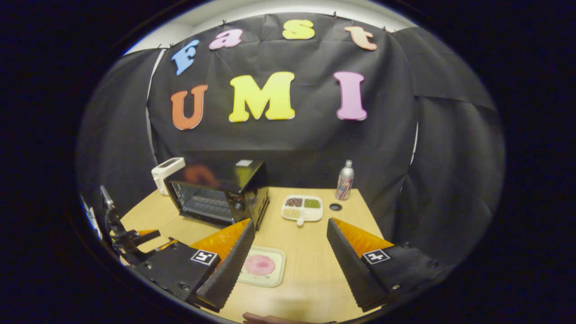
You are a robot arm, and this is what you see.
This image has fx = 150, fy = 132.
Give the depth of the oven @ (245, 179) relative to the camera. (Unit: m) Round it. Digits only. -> 0.41
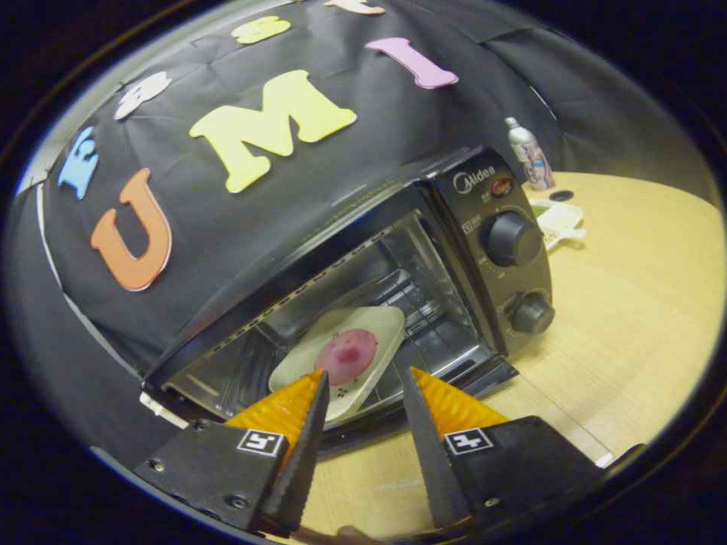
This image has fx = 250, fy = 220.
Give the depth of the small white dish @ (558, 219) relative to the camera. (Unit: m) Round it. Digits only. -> 0.29
